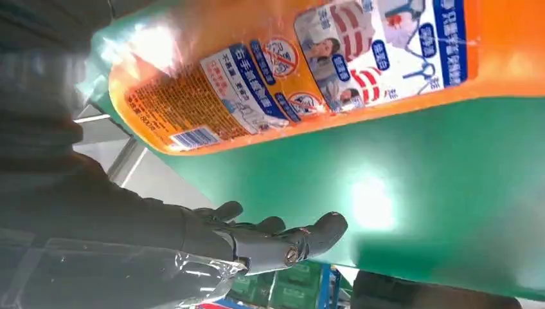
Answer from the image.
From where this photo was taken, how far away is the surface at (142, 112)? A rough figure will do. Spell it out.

one hundred thirty-eight millimetres

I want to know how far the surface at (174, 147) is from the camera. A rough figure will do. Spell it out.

one hundred forty-nine millimetres

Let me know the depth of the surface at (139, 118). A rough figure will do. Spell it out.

one hundred forty-one millimetres

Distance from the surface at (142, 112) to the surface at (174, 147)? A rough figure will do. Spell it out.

twenty-four millimetres

